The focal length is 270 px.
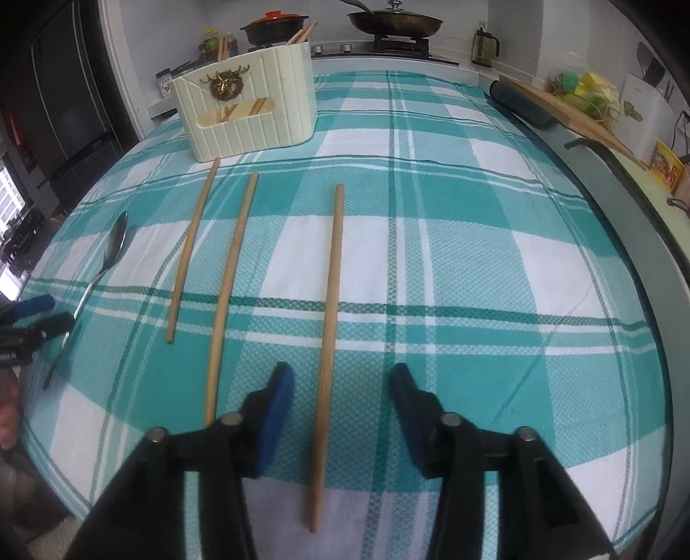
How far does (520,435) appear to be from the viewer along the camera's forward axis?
2.47 inches

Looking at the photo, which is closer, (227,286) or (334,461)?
(334,461)

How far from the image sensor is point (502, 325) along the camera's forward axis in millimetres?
132

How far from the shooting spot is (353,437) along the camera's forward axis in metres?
0.109

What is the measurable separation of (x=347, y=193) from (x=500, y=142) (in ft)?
0.828

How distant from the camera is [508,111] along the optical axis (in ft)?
1.164

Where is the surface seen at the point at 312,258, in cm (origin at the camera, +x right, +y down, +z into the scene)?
(-1.8, -2.5, 16.7)

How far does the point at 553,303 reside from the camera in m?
0.135

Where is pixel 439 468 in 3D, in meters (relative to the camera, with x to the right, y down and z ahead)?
(0.030, 0.051, 0.064)

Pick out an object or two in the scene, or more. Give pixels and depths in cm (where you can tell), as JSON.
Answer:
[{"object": "red-lidded pot", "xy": [273, 23]}, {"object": "wooden board", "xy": [573, 112]}, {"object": "cream ribbed utensil holder", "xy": [250, 112], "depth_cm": 22.1}, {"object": "dark fridge", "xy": [64, 94]}, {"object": "frying pan", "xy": [395, 19]}]

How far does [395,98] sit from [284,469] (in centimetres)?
51.7

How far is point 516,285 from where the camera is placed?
14.5 cm

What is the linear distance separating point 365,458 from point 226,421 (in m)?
0.065

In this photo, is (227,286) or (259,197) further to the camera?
(259,197)

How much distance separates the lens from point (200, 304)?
0.153 m

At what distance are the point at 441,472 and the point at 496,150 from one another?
0.340 meters

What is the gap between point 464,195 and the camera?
196 mm

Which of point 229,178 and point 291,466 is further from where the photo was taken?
point 229,178
